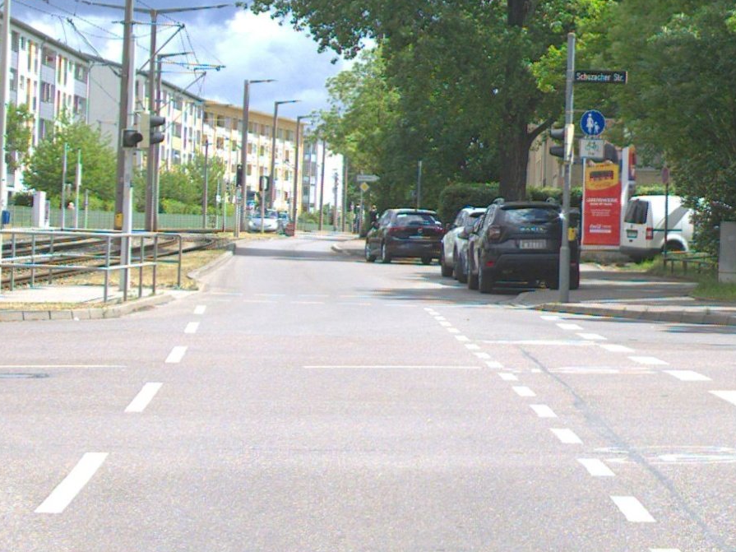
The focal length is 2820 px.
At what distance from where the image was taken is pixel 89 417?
59.4 ft

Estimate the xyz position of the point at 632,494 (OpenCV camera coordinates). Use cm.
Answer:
(129, 106, 1373)

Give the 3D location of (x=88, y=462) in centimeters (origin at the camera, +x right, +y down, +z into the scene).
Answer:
(-147, 98, 1503)

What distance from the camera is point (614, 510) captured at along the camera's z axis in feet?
43.0

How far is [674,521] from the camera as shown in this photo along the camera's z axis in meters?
12.7

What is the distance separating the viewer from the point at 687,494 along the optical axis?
13.8 meters

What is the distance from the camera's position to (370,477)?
14.4 m

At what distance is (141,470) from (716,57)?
31.0 m

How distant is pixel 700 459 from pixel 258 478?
108 inches

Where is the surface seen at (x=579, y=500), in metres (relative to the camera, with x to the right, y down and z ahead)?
(1.02, 1.07, 13.57)

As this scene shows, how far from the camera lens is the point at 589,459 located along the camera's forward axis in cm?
1568

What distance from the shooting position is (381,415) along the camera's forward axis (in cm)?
1852

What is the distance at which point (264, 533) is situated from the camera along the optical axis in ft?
39.7

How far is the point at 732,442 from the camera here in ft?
54.9
